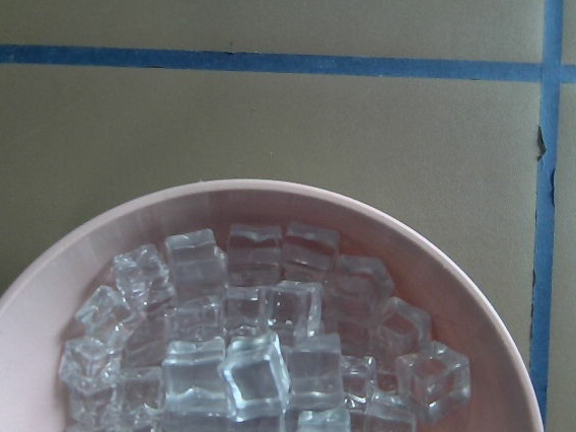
Q: For this image, is the ice at (265,358) less than 36 cm away from the camera?
A: Yes
B: No
A: A
Q: Ranking pixel (230,137) and pixel (197,240) by distance from the camera, which comes out farther?
A: pixel (197,240)
B: pixel (230,137)
A: B
Q: For the log: distance between pixel (457,270) and pixel (197,240)?
A: 38.7 cm
B: 20.4 cm
C: 73.3 cm
D: 10.8 cm
A: D
Q: Please report the distance between the lens and pixel (457,270).
A: 15.4 cm
B: 30.7 cm
C: 7.7 cm
A: A
Q: Could you work out the distance between pixel (575,356) and the ice at (265,358)?
A: 17.9 cm
B: 8.2 cm
A: A
Q: How far is pixel (452,69) from me, looking through this camera?
A: 55.1 cm
B: 11.5 cm
C: 25.2 cm
A: C
Q: distance from pixel (452,69) to pixel (320,9)?
A: 7.8 cm
B: 5.0 cm
C: 12.3 cm
A: A
